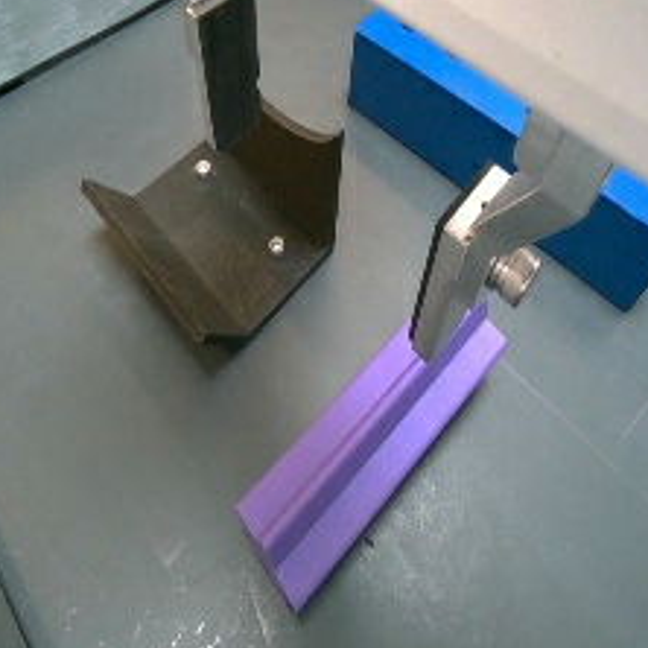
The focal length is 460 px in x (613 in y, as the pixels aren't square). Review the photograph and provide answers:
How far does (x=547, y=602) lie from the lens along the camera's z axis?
0.221 meters

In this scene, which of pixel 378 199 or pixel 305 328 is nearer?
pixel 305 328

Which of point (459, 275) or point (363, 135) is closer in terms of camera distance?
point (459, 275)

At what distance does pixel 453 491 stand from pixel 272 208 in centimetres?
17.3

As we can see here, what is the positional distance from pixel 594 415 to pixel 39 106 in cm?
42.6

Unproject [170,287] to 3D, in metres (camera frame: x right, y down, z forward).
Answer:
(-0.082, -0.015, 0.238)

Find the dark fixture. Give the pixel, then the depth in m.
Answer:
[214,223], 0.298 m

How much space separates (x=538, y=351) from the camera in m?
0.279

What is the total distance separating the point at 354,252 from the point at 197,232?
0.104 meters

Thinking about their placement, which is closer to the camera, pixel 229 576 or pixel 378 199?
pixel 229 576

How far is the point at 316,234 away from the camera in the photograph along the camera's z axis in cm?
29.4

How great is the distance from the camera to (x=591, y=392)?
10.60 inches

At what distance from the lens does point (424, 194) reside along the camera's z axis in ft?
1.079

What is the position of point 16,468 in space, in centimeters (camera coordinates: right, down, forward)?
(-16.2, 5.7, 23.1)

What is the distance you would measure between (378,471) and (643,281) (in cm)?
18.9

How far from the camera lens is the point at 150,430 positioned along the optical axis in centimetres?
24.4

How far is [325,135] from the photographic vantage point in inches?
9.76

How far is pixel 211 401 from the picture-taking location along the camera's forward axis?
0.831ft
